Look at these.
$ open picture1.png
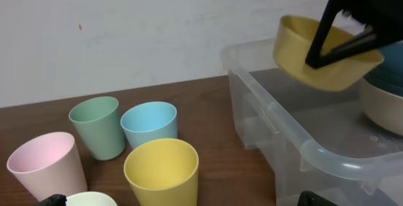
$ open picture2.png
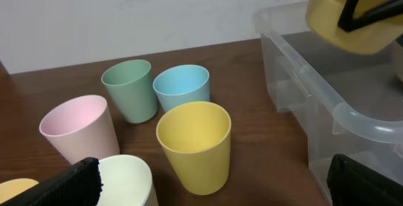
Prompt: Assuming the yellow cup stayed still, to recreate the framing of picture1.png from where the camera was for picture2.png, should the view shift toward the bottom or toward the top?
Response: Toward the top

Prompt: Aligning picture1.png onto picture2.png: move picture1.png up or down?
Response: Up

